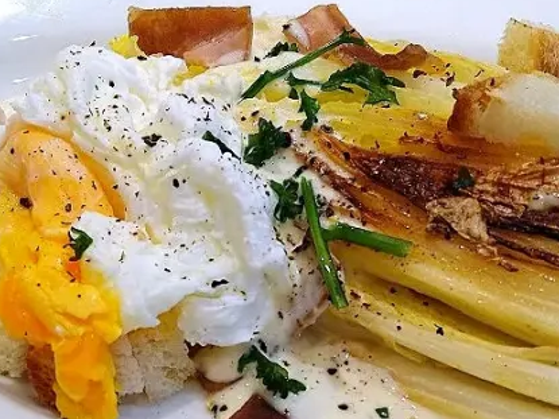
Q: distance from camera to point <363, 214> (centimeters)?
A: 31.1 cm
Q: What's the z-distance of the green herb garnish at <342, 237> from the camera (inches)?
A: 12.1 in
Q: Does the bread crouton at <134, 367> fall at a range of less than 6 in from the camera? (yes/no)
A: no
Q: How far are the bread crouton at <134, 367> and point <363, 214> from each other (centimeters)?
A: 5.3 cm
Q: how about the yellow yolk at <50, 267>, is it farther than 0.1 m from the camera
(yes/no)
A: yes
